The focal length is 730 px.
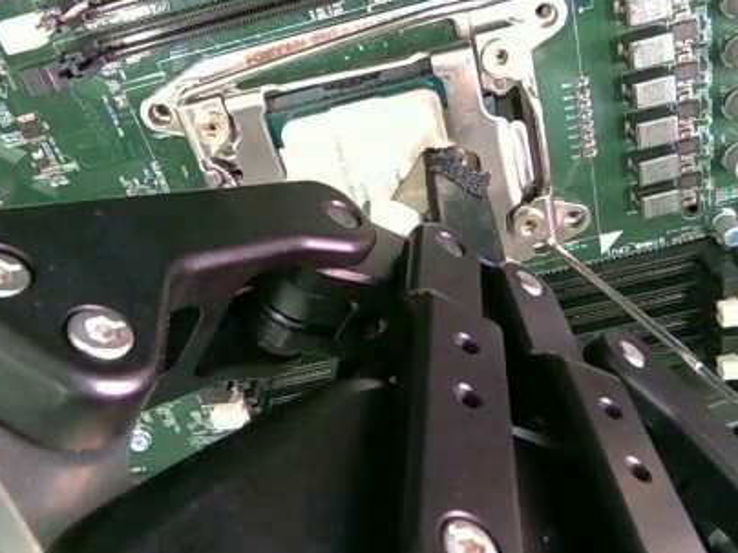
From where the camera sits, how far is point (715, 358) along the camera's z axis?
20.4cm

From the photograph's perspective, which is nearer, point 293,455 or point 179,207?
point 293,455

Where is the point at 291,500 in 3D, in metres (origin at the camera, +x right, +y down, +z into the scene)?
(-0.007, 0.022, 0.071)

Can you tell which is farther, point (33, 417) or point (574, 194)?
point (574, 194)

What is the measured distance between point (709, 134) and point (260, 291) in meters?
0.129

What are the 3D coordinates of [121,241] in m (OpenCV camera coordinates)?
(-0.030, -0.004, 0.087)

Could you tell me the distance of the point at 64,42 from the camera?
15.9cm

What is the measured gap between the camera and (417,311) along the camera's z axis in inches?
3.90

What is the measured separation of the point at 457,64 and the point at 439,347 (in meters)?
0.085

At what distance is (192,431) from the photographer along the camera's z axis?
23.8 centimetres

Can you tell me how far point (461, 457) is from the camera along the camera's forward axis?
2.97 inches

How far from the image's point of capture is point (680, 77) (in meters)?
0.169

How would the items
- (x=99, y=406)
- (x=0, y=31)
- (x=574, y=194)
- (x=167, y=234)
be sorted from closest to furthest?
(x=99, y=406)
(x=167, y=234)
(x=0, y=31)
(x=574, y=194)

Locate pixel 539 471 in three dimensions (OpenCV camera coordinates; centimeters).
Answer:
(2.1, 2.4, 9.0)

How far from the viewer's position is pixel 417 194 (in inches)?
5.86

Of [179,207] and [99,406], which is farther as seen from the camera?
[179,207]

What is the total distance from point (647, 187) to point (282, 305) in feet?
0.376

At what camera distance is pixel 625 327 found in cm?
21.0

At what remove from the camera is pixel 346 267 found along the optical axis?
4.44 inches

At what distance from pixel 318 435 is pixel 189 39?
4.51 inches

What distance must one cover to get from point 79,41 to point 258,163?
0.157ft

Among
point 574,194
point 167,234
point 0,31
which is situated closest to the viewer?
point 167,234
